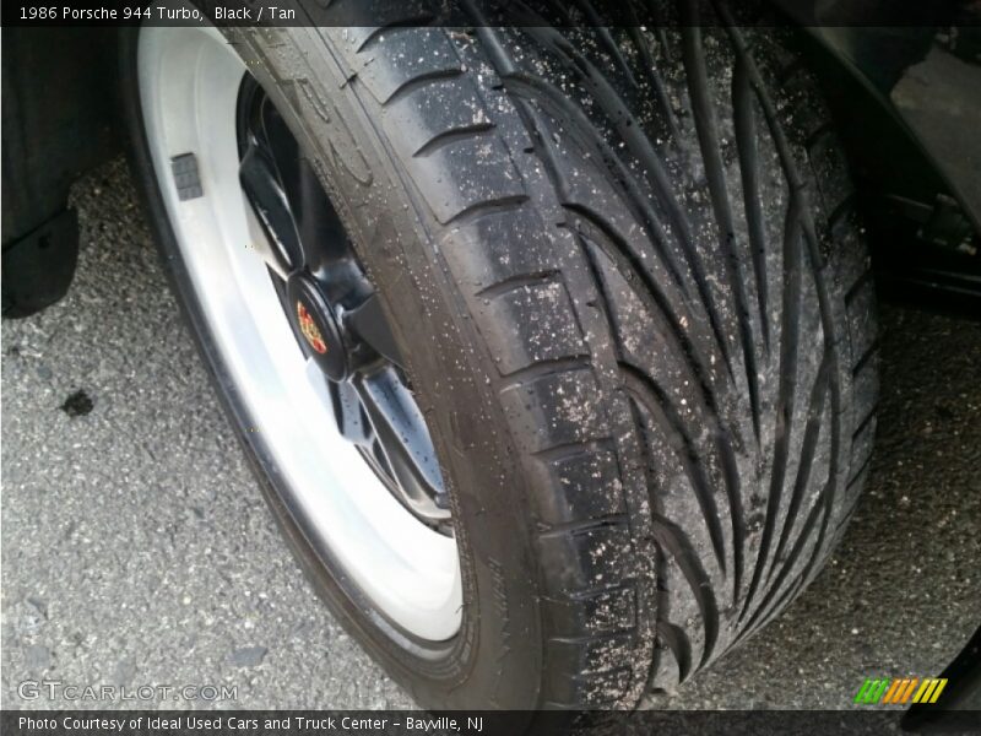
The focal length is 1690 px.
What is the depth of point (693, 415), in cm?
89.4
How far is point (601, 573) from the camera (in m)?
0.883
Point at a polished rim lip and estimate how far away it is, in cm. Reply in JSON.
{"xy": [270, 345], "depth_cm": 126.2}
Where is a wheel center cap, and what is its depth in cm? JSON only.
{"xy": [316, 325], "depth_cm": 113.3}
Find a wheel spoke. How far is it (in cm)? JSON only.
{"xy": [304, 198], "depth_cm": 111.7}
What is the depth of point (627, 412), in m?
0.869
